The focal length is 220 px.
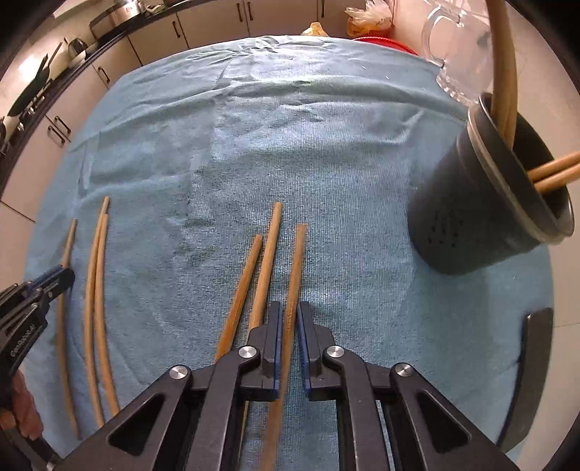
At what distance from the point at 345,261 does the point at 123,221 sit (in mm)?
177

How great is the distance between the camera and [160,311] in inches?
5.11

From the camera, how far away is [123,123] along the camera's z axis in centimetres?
19.4

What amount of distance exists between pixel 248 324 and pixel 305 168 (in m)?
0.113

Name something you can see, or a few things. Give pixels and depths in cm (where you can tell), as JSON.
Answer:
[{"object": "dark utensil holder", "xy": [471, 225], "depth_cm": 8.0}, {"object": "clear glass mug", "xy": [457, 47]}]

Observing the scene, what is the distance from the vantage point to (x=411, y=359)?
11.4 cm

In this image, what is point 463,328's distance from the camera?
0.379ft

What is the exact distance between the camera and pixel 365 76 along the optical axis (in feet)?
0.637

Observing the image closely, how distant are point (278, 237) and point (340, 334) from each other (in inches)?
2.78

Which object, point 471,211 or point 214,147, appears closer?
point 471,211

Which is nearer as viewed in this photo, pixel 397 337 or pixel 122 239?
pixel 397 337

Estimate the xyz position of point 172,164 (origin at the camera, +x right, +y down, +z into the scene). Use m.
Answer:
(-0.097, -0.074, 0.164)

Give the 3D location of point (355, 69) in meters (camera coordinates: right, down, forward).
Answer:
(0.087, -0.227, 0.200)

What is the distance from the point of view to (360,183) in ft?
0.493

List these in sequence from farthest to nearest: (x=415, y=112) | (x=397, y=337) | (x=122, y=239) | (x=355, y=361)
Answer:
(x=415, y=112), (x=122, y=239), (x=397, y=337), (x=355, y=361)

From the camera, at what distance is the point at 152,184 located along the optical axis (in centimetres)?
15.9

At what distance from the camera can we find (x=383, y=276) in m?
0.131

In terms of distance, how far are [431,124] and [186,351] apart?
0.975ft
